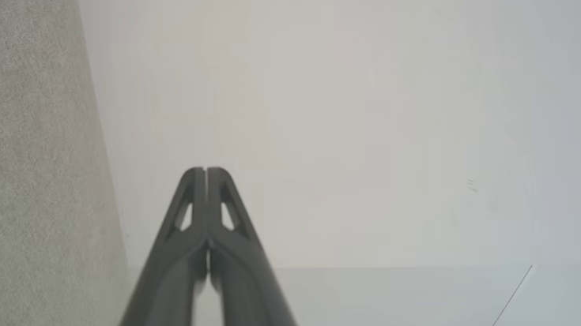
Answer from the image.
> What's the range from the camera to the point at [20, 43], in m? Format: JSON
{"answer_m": 0.213}
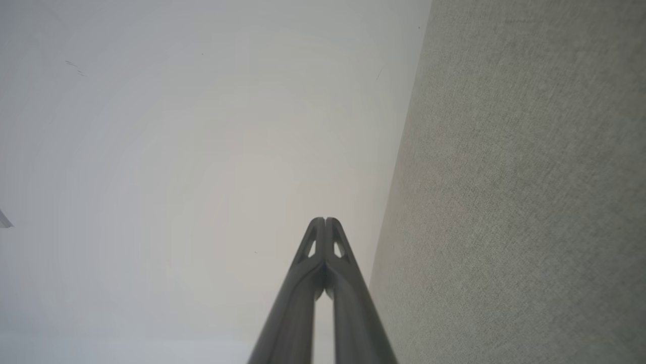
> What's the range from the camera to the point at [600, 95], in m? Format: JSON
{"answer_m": 0.107}
